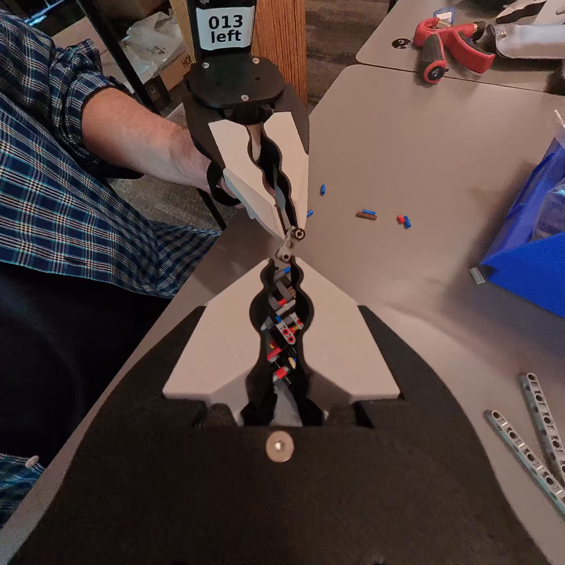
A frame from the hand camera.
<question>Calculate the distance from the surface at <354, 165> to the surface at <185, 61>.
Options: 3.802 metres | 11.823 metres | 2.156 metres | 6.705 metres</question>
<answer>2.156 metres</answer>
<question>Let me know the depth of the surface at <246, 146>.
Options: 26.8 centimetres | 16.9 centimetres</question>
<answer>16.9 centimetres</answer>
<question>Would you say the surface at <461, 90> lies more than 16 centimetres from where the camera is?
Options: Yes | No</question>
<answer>Yes</answer>
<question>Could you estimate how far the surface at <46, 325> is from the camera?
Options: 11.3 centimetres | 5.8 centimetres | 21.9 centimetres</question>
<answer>21.9 centimetres</answer>
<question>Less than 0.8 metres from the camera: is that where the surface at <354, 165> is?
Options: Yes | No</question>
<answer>Yes</answer>
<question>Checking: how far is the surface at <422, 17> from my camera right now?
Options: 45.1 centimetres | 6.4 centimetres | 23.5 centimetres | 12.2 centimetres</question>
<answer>45.1 centimetres</answer>
